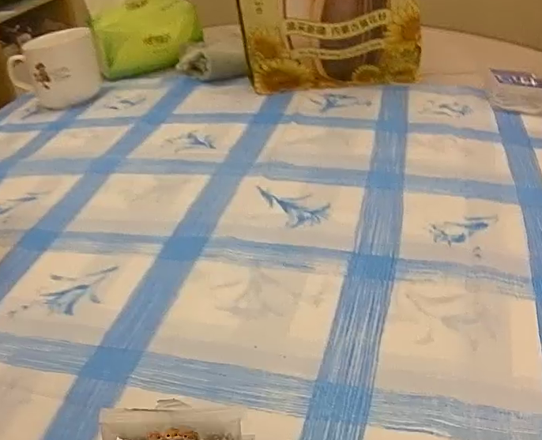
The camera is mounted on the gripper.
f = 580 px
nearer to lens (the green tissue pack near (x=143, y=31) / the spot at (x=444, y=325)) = the spot at (x=444, y=325)
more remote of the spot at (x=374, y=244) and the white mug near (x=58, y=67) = the white mug near (x=58, y=67)
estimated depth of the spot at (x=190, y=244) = 392 mm
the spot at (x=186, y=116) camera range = 598 mm
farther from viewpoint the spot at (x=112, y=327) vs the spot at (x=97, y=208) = the spot at (x=97, y=208)
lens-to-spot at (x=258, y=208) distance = 424 mm
